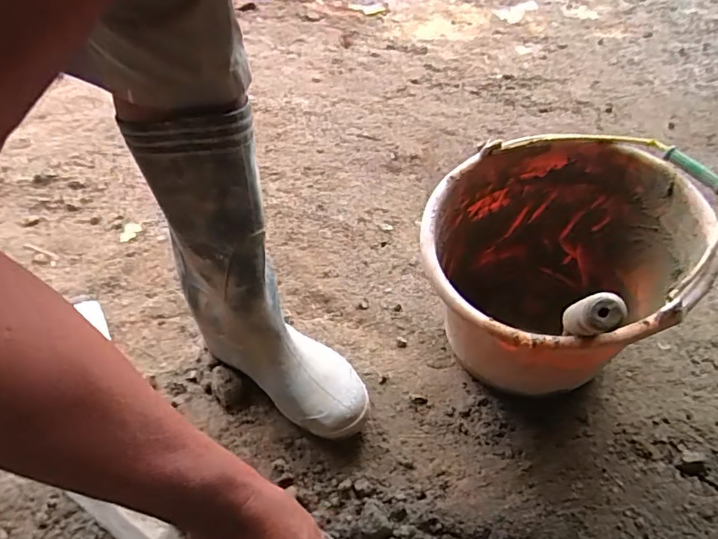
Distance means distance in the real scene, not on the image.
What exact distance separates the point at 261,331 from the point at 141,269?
1.039 ft

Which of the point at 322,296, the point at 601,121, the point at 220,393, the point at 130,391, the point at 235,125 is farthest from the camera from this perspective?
the point at 601,121

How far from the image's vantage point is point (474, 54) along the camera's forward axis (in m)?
1.609

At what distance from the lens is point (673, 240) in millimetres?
611

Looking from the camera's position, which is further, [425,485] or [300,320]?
[300,320]

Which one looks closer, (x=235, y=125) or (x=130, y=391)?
(x=130, y=391)

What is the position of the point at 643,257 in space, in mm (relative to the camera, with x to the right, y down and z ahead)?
(346, -10, 659)

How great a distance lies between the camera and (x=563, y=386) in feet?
2.216

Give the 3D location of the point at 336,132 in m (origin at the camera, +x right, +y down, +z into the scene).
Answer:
(-0.049, -0.286, 1.173)

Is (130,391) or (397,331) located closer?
(130,391)

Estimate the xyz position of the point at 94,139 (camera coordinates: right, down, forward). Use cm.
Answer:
(-53.3, -25.5, 108.1)

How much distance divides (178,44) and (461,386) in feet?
1.643

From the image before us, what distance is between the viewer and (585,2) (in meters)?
1.958

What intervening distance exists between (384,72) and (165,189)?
1089 millimetres

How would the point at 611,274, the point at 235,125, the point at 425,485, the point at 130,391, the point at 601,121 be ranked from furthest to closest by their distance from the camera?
the point at 601,121 → the point at 611,274 → the point at 425,485 → the point at 235,125 → the point at 130,391

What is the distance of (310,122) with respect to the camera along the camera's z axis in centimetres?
121.4

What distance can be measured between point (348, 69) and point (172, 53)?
1.076m

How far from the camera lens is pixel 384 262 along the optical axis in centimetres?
85.9

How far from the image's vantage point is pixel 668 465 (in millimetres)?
585

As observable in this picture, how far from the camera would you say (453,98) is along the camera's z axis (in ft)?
4.552

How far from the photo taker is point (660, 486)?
22.37 inches

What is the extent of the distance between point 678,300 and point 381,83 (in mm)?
1077

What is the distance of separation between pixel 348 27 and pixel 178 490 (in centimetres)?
170.5
